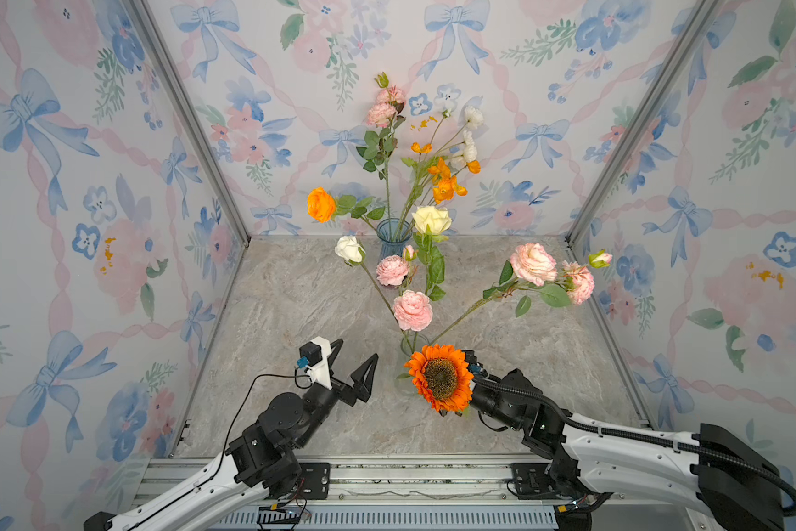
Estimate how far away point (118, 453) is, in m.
0.69
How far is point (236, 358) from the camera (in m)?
0.95
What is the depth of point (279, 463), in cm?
56.7
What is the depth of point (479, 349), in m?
0.97
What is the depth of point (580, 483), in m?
0.63
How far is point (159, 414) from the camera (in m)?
0.81
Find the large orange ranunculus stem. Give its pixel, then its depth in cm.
(322, 205), 71.9 cm
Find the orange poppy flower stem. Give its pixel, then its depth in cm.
(445, 185), 83.4 cm
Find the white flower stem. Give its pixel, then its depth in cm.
(462, 144), 88.5 cm
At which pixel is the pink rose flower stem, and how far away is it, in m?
(378, 143), 0.880 m
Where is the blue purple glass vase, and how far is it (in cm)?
(393, 233), 99.2 cm
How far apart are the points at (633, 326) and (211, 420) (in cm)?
114.8
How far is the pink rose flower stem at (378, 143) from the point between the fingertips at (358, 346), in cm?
51.5
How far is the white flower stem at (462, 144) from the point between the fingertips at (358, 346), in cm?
57.3
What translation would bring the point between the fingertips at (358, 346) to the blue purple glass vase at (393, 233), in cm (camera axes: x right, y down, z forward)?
7.4, -26.3, 29.3
